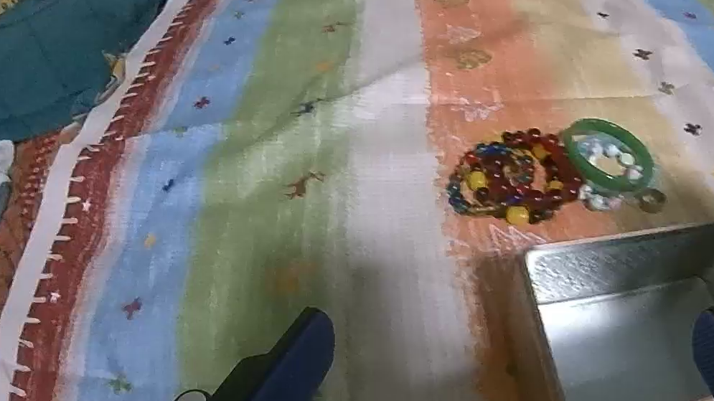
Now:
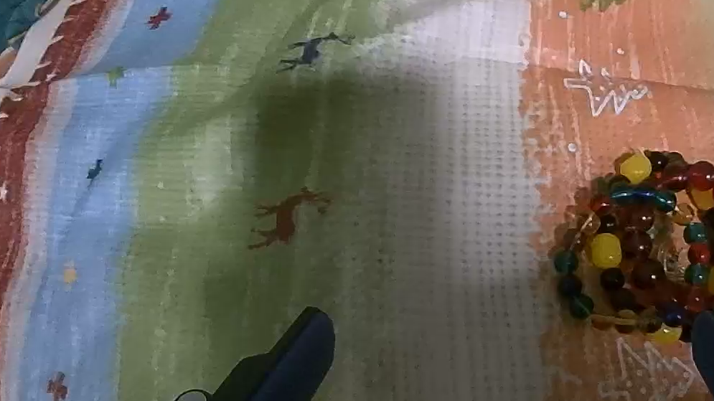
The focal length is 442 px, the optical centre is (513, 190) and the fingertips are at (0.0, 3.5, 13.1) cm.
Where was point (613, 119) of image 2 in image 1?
[480, 121]
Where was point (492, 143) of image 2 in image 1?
[409, 141]
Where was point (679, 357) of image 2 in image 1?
[532, 232]
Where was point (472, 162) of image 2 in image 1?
[398, 151]
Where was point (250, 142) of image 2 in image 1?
[277, 154]
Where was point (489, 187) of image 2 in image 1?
[409, 161]
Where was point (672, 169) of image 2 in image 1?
[515, 137]
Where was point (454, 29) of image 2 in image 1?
[386, 89]
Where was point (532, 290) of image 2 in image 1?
[436, 204]
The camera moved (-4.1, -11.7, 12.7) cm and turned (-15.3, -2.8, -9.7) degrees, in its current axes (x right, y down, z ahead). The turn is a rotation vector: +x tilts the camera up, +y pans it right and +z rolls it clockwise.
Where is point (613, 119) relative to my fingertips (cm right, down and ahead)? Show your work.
Match in image 1: (480, 121)
Lens distortion: small
With the camera's turn undone = (480, 121) rotated by (15.3, 2.8, 9.7) degrees = (523, -11)
Disparity in y = -11 − 119 = -130 px
Pixels from centre = -11 − 190 = -201 px
Depth = (focal length × move down − pixels from centre × move ahead) / disparity = (442 × (-11.7) − (-201) × 12.7) / (-130) = (-5171.4 − (-2552.7)) / (-130) = -2618.7 / (-130) = 20.1 cm
Right of the camera = (x − centre x) × depth / focal length = (613 − 513) × 20.1 / 442 = 4.5 cm
Down from the camera = (y − centre y) × depth / focal length = (119 − 190) × 20.1 / 442 = -3.2 cm
From the fingertips = (right, down, depth) − fingertips = (4.5, -3.2, 20.1) − (0.0, 3.5, 13.1) = (4.5, -6.7, 7.0) cm
Between the fingers? no
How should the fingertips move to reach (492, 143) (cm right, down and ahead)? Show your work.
Match in image 1: (409, 141)
Lens distortion: small
With the camera's turn undone = (409, 141) rotated by (15.3, 2.8, 9.7) degrees = (446, 0)
Disparity in y = 0 − 143 = -143 px
Pixels from centre = 0 − 190 = -190 px
Depth = (focal length × move down − pixels from centre × move ahead) / disparity = (442 × (-11.7) − (-190) × 12.7) / (-143) = (-5171.4 − (-2413)) / (-143) = -2758.4 / (-143) = 19.3 cm
Right of the camera = (x − centre x) × depth / focal length = (492 − 513) × 19.3 / 442 = -0.9 cm
Down from the camera = (y − centre y) × depth / focal length = (143 − 190) × 19.3 / 442 = -2.1 cm
From the fingertips = (right, down, depth) − fingertips = (-0.9, -2.1, 19.3) − (0.0, 3.5, 13.1) = (-0.9, -5.6, 6.2) cm
Between the fingers? no
